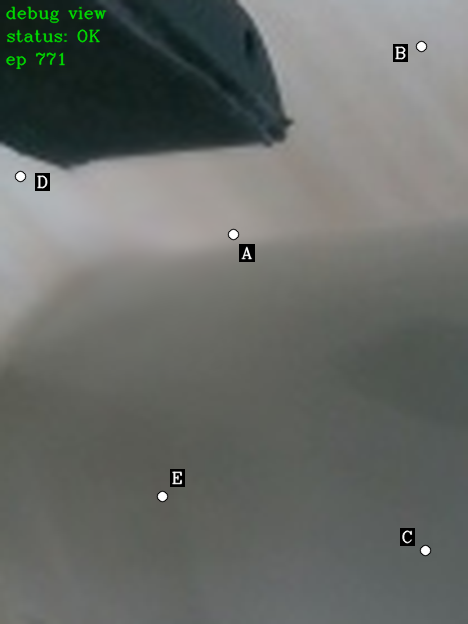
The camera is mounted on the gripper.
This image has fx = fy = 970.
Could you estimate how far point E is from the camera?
Approximately 4.7 inches
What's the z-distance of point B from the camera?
Approximately 8.5 inches
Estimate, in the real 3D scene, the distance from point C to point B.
Approximately 5.9 inches
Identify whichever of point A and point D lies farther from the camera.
Point A
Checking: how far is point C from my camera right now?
Approximately 3.5 inches
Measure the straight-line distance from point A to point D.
Approximately 1.7 inches
